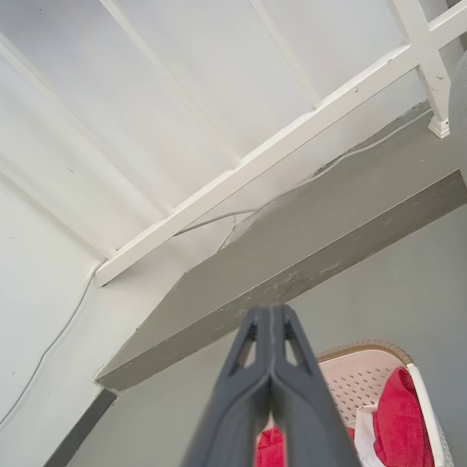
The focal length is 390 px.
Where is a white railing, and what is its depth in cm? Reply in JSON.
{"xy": [430, 34], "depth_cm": 66.1}
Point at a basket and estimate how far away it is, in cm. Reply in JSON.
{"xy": [359, 365], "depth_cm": 49.2}
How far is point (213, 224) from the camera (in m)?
1.132
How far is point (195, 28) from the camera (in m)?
0.871
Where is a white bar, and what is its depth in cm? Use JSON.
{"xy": [398, 62], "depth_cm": 68.8}
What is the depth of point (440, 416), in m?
0.498
